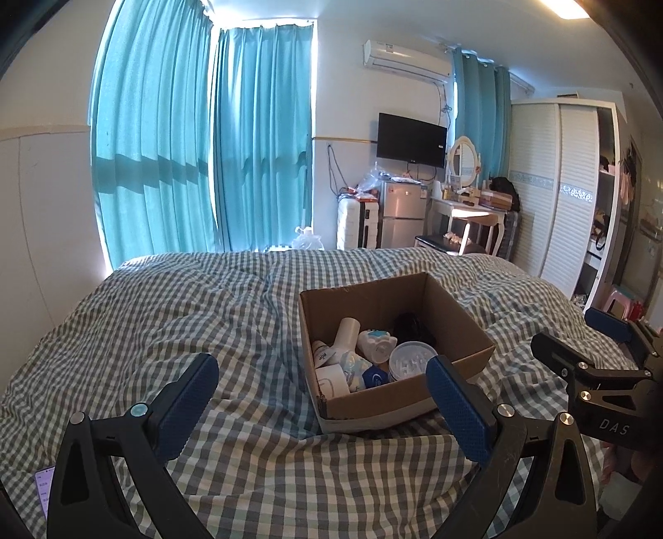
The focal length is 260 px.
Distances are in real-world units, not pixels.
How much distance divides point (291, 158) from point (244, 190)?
52.1cm

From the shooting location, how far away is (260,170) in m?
2.122

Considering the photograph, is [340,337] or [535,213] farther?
[535,213]

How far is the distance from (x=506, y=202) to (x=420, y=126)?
1.109 metres

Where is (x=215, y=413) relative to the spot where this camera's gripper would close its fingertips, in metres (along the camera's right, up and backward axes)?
(-0.107, -0.095, -0.087)

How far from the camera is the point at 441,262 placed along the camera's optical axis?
2.248 feet

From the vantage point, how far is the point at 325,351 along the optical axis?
12.68 inches

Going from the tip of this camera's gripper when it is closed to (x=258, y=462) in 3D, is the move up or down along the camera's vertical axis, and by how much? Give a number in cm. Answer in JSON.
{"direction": "down", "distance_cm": 13.0}

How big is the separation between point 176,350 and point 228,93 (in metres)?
2.374

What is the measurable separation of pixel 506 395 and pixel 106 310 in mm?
756

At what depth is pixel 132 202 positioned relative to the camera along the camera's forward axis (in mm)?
897

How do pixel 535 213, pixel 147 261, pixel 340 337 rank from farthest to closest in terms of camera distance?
pixel 535 213, pixel 147 261, pixel 340 337

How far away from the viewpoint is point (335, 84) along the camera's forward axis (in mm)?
1775

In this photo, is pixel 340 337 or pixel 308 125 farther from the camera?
pixel 308 125

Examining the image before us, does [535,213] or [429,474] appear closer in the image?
[429,474]

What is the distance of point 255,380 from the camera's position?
1.027ft

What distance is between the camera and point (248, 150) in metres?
2.012

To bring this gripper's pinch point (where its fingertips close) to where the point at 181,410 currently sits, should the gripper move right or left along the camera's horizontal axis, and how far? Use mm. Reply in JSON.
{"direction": "left", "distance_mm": 50}

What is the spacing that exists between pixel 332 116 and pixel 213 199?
4.290 feet

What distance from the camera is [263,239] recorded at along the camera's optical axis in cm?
242.4

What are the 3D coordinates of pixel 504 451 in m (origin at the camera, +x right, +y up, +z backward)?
(0.052, -0.047, -0.046)

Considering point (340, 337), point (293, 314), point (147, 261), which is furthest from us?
point (147, 261)

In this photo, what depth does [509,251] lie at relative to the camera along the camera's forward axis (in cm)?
219.1

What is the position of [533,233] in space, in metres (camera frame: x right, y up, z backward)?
(2.235, 0.533, -1.962)

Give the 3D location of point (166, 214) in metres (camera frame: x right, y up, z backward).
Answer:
(-0.894, 0.399, -1.238)

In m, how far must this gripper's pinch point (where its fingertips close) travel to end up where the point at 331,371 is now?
0.158

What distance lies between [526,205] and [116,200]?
3.362 m
